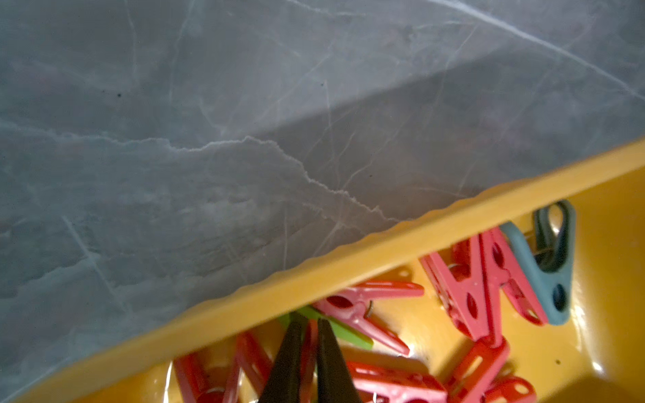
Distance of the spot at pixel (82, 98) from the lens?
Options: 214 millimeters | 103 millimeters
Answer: 103 millimeters
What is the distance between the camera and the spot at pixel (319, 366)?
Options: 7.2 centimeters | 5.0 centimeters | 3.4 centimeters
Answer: 7.2 centimeters
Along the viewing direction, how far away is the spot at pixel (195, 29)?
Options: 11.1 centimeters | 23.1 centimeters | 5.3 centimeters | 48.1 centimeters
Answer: 11.1 centimeters
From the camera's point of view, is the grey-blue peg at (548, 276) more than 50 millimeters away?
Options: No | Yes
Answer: Yes
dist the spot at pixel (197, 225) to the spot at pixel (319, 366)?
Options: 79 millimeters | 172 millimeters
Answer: 79 millimeters
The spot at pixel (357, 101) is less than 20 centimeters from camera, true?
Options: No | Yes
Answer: Yes
